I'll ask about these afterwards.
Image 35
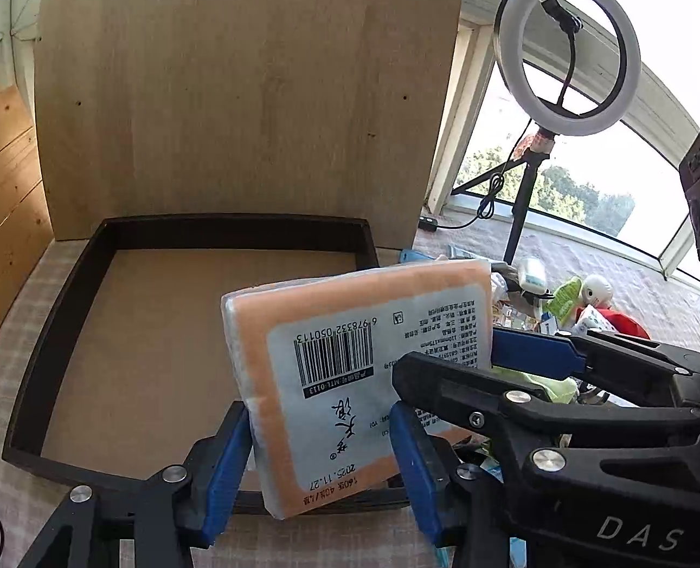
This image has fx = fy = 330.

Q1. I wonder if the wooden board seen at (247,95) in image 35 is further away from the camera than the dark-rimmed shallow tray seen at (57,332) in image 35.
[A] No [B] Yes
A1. [B]

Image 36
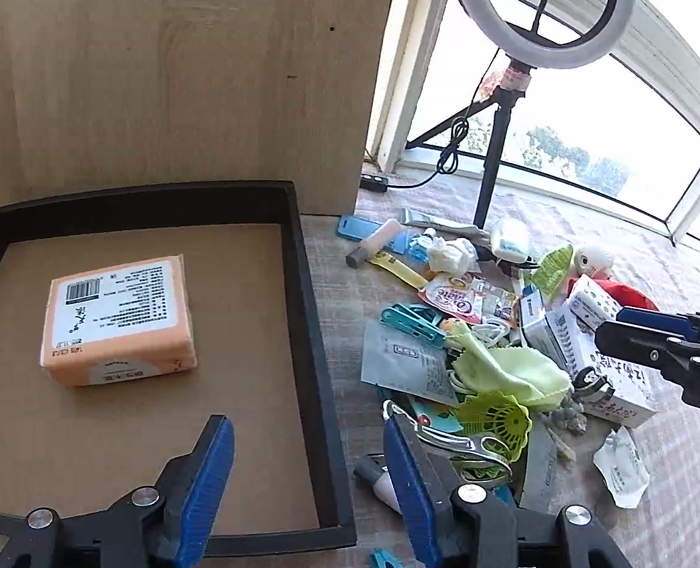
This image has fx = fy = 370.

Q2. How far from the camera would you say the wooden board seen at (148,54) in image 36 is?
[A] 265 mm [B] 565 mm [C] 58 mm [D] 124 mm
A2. [A]

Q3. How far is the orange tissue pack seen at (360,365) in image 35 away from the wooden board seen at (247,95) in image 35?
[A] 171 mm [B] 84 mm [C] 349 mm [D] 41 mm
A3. [C]

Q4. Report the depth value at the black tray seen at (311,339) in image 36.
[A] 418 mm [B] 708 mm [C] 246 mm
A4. [C]

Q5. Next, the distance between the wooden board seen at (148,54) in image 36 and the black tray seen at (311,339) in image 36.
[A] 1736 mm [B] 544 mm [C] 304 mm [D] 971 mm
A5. [C]

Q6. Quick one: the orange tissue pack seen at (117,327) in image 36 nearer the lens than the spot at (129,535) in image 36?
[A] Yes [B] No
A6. [B]

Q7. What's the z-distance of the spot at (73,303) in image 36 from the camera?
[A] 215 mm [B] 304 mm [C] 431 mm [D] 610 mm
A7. [A]

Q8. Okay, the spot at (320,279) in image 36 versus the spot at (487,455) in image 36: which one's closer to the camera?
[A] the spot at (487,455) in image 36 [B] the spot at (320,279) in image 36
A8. [A]

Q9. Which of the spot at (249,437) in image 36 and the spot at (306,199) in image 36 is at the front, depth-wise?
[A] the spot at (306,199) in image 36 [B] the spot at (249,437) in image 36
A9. [B]

